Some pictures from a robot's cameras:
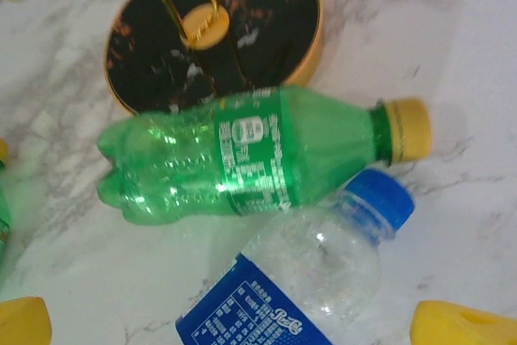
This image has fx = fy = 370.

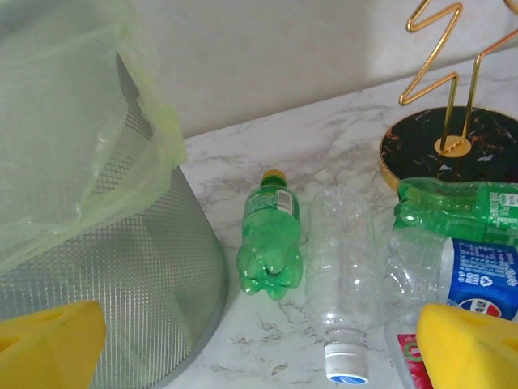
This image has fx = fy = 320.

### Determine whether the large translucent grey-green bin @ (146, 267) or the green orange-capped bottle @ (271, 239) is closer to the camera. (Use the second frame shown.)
The large translucent grey-green bin

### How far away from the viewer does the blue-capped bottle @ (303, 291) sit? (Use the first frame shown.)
14.6 cm

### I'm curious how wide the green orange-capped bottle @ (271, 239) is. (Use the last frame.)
5.9 cm

